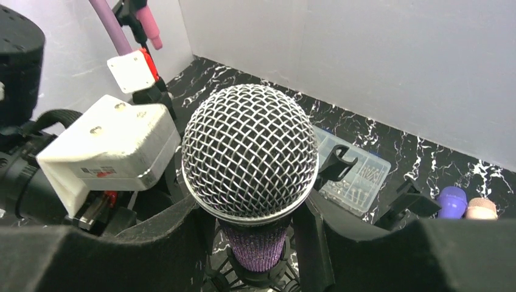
**Question:** Is the breadth of the glittery lilac microphone @ (249, 158) smaller than 3 cm? Answer in JSON.
**Answer:** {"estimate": false}

**Question:** Guess how far the plain purple microphone @ (452, 199) is from the lens. Report lengths in centimeters. Answer in JSON.
**Answer:** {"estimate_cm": 50.7}

**Question:** The glittery lilac microphone @ (249, 158) and the plain purple microphone @ (452, 199): distance (centimeters)? Answer in JSON.
**Answer:** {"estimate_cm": 57.7}

